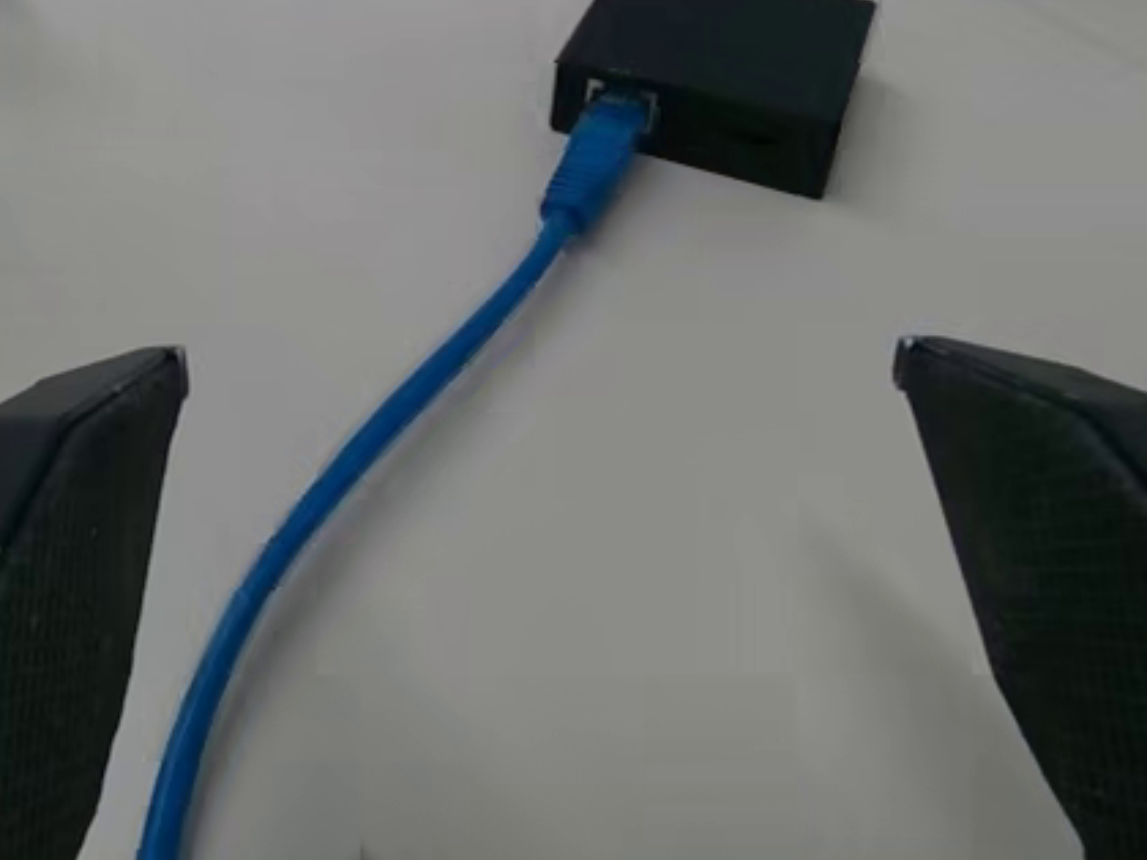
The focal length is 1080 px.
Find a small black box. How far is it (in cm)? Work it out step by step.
Pixel: (741, 61)
Edge pixels: (578, 29), (847, 101)
Size in pixels = sqrt((847 - 578)^2 + (101 - 29)^2) = 278 px
Real size: about 5.4 cm
Depth = focal length * real size / size in pixels = 1080 * 5.4 / 278 = 21.0 cm
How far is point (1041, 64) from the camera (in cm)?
23.7
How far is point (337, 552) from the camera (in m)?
0.157
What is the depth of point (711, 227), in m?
0.204
